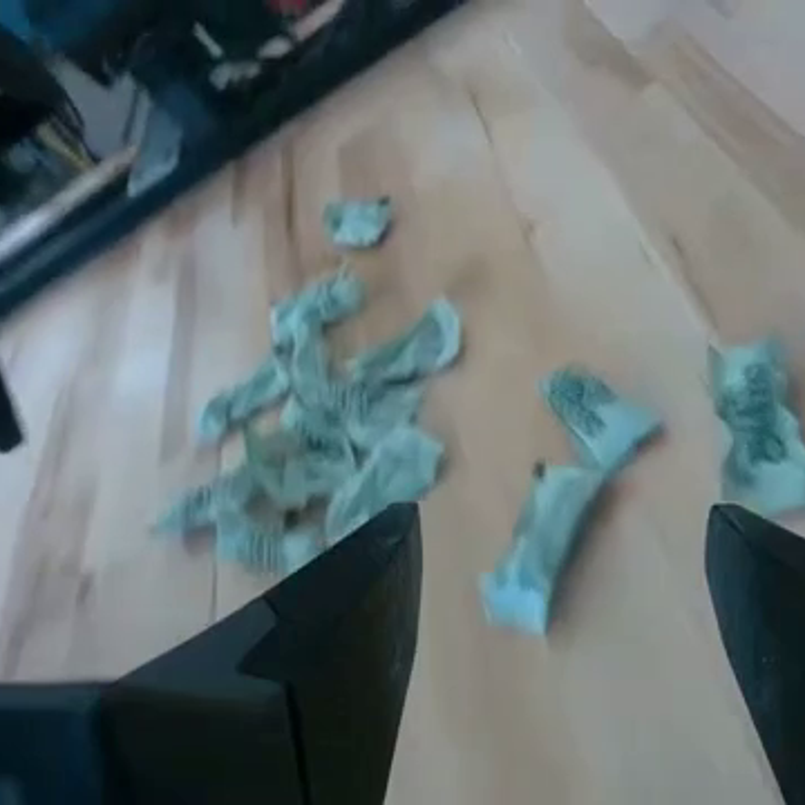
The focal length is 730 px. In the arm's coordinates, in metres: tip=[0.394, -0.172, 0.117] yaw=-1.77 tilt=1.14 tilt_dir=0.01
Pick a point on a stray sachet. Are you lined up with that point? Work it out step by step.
Stray sachet: at (522, 584)
Where the gripper would land if lowered vertically: (717, 745)
Error right in the picture ≈ -0.048 m
Error up in the picture ≈ 0.051 m
Picture right, in the arm's axes = (cos(yaw), sin(yaw)) = (cos(-1.77), sin(-1.77)) = (-0.198, -0.980)
Picture up, in the arm's axes = (-sin(yaw), cos(yaw)) = (0.980, -0.198)
Move = error right * picture right + error up * picture up = -0.048 * (-0.198, -0.980) + 0.051 * (0.980, -0.198) = (0.059, 0.037) m
Goal = tip + move = (0.394, -0.172) + (0.059, 0.037) = (0.453, -0.135) m
Distance to move = sqrt(0.059^2 + 0.037^2) = 0.070 m
Lined up (within 0.02 m)? 0.070 >= 0.02, so no
